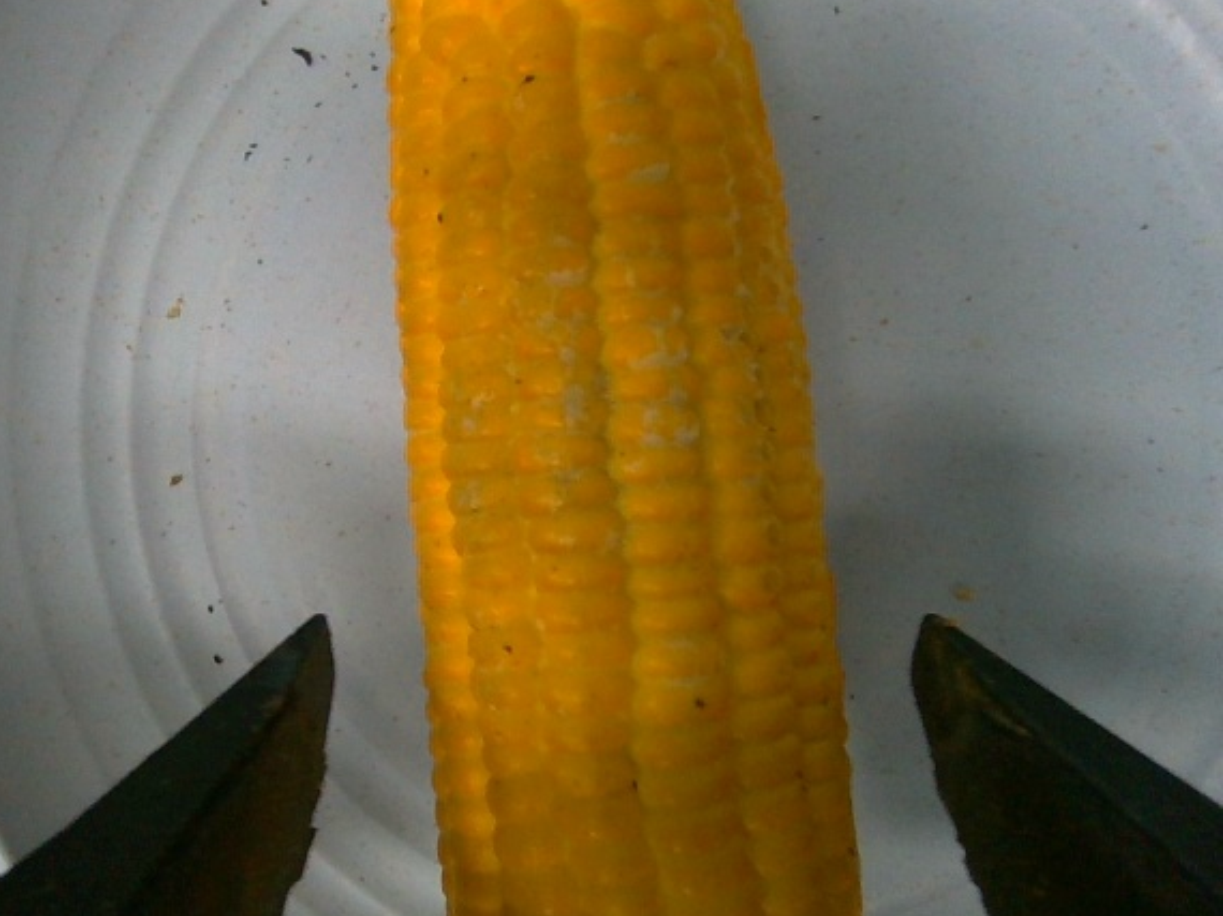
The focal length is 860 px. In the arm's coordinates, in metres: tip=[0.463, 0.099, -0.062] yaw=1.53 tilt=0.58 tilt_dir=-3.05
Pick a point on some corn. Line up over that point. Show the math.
Corn: at (612, 460)
Going straight down, the gripper lands at: (604, 637)
Gap right in the image: about 0.001 m
Gap up in the image: about 0.020 m
Image right, in the arm's axes = (cos(yaw), sin(yaw)) = (cos(1.53), sin(1.53)) = (0.041, 0.999)
Image up, in the arm's axes = (-sin(yaw), cos(yaw)) = (-0.999, 0.041)
Move = gap right * image right + gap up * image up = 0.001 * (0.041, 0.999) + 0.020 * (-0.999, 0.041) = (-0.020, 0.002) m
New position = tip + move = (0.463, 0.099) + (-0.020, 0.002) = (0.443, 0.101) m
Distance to move = sqrt((-0.020)^2 + 0.002^2) = 0.02010 m
Already lined up (within 0.02 m)? 0.02010 >= 0.02, so no
